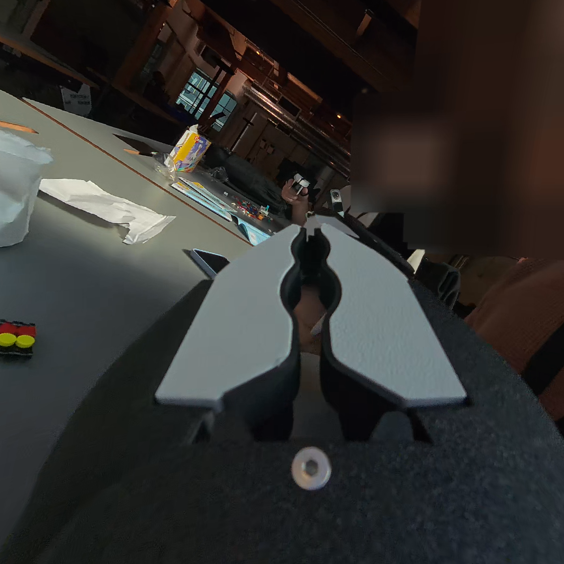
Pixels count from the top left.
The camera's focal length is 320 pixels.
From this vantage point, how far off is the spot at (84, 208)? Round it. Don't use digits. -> Thirty-eight centimetres.
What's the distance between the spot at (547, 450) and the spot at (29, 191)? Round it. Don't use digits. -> Thirty-two centimetres.
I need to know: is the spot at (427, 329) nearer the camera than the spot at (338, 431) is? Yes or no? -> Yes.
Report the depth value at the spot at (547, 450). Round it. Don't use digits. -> Five centimetres.
